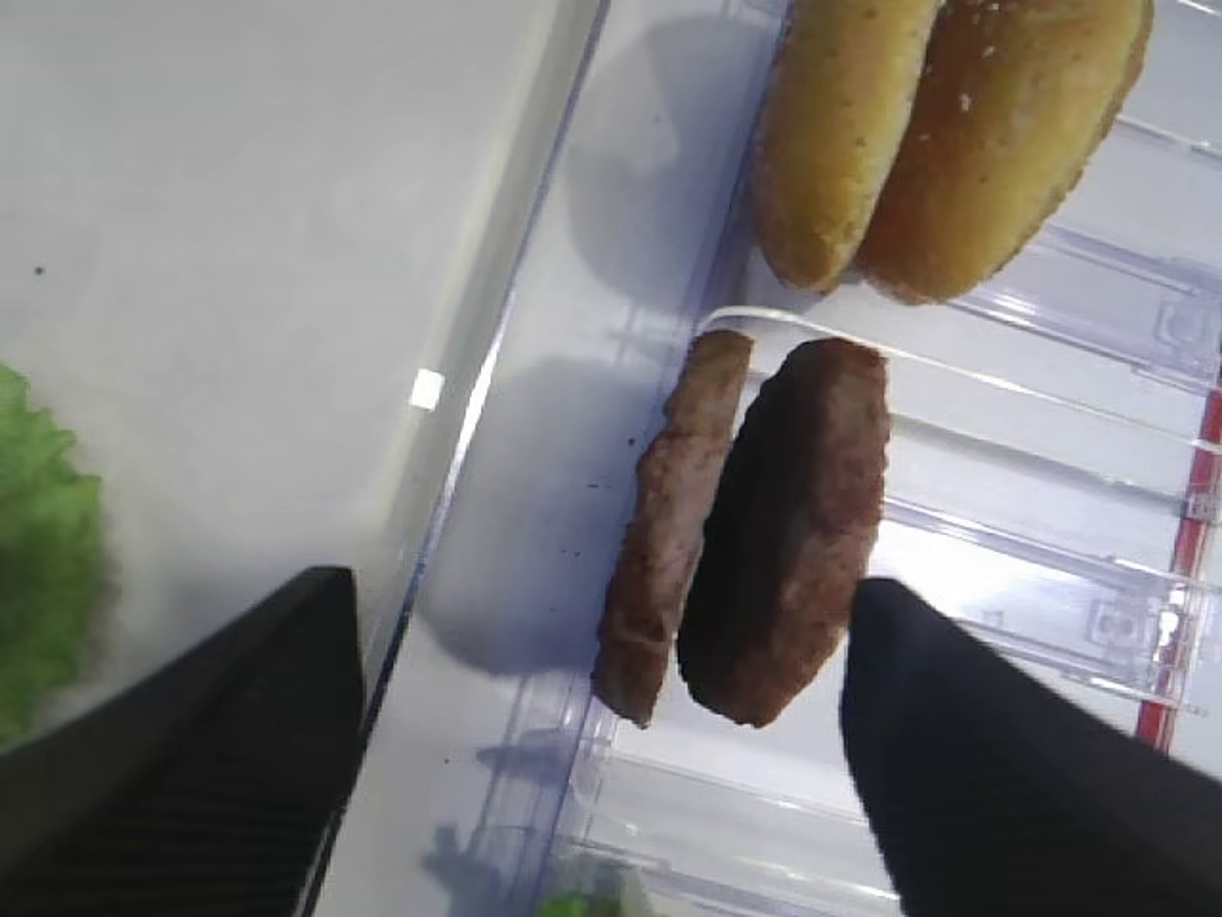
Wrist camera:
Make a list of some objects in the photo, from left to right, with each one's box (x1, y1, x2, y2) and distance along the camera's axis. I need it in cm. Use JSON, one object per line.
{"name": "green lettuce leaf", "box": [0, 365, 103, 745], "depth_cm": 23.2}
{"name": "clear plastic tray", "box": [0, 0, 594, 728], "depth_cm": 26.5}
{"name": "clear plastic tray", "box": [432, 0, 1222, 915], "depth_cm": 28.9}
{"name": "brown burger patty", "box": [592, 331, 752, 728], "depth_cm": 17.4}
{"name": "brown burger patty", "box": [678, 338, 890, 726], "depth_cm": 18.2}

